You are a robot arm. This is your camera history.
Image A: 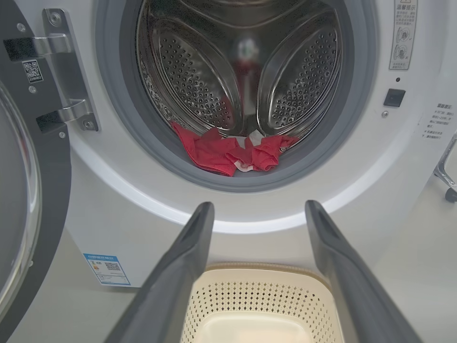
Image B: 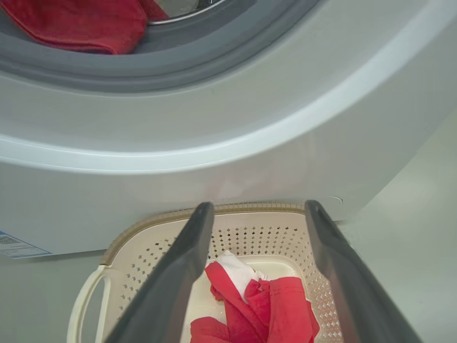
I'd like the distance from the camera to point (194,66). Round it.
17 centimetres.
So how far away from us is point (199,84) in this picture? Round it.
18 centimetres.
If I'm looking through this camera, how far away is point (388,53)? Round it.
15 centimetres.
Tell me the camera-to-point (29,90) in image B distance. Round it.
18 centimetres.
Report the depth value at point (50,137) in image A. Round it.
26 centimetres.
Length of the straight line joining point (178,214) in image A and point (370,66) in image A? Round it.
32 centimetres.
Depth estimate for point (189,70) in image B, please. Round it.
17 centimetres.
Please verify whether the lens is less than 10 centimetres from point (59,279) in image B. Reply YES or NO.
NO.
